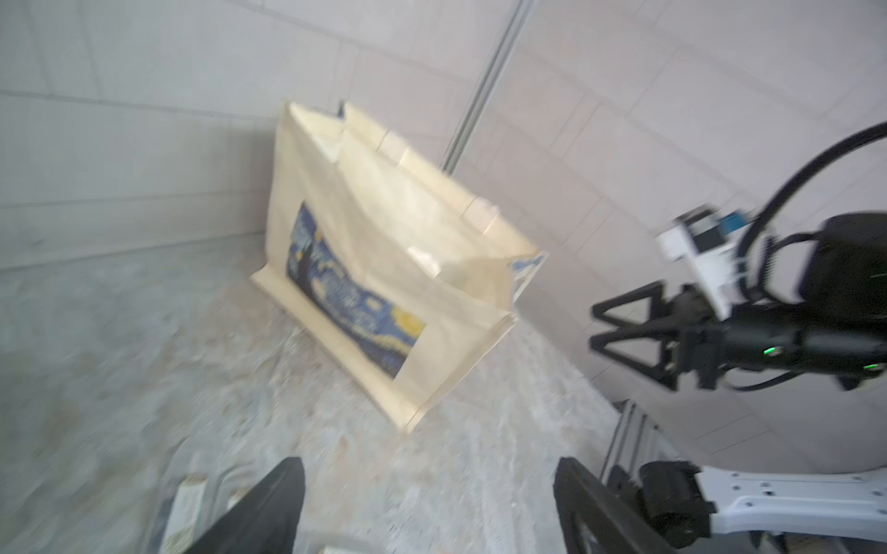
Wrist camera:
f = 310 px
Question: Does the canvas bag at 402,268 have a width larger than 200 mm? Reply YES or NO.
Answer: YES

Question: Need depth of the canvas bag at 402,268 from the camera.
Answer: 30.7 cm

